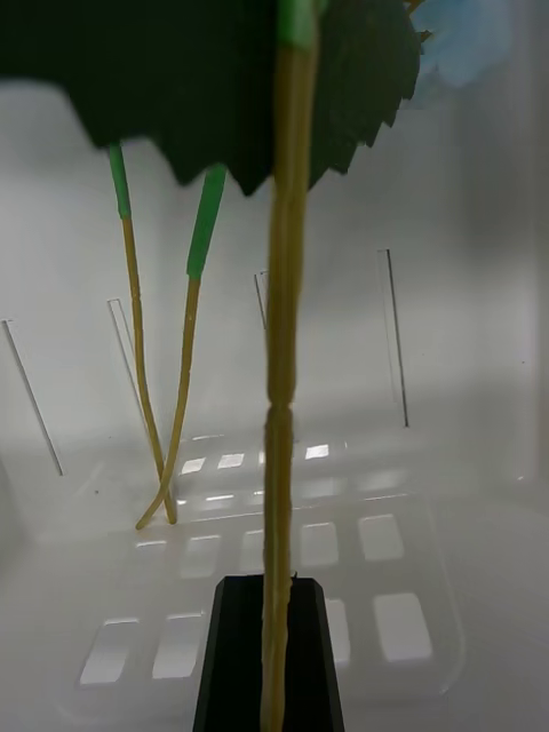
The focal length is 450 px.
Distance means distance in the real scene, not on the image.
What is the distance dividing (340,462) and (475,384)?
0.210 ft

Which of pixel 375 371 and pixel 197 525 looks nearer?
pixel 375 371

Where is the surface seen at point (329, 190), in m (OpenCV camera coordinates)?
(0.021, -0.063, 0.161)

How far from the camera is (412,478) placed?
0.194 m

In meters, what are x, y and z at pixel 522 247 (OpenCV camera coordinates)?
(0.091, -0.043, 0.162)

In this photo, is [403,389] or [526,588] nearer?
[526,588]

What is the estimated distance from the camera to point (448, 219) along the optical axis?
16.1cm

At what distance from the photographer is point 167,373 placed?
7.36 inches

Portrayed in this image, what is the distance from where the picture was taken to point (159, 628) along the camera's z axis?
15.9cm

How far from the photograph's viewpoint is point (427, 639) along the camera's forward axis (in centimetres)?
13.7

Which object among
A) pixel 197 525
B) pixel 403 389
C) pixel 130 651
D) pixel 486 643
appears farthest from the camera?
pixel 197 525

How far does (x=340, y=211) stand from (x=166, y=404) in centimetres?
10.5

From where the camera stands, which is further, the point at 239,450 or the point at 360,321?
the point at 239,450

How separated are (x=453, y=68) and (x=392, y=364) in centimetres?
10.4

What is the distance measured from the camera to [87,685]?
0.474ft

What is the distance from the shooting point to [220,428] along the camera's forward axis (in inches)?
7.59

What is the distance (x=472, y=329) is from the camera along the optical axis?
0.565ft

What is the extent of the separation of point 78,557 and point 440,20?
25.0 centimetres

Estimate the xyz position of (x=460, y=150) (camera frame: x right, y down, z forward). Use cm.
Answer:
(6.5, -7.5, 15.4)

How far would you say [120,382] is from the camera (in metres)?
0.189

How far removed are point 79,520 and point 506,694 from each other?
18.0 centimetres

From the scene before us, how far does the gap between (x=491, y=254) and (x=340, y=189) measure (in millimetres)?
60

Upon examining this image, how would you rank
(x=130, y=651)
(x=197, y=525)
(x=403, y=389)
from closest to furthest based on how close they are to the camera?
(x=130, y=651)
(x=403, y=389)
(x=197, y=525)
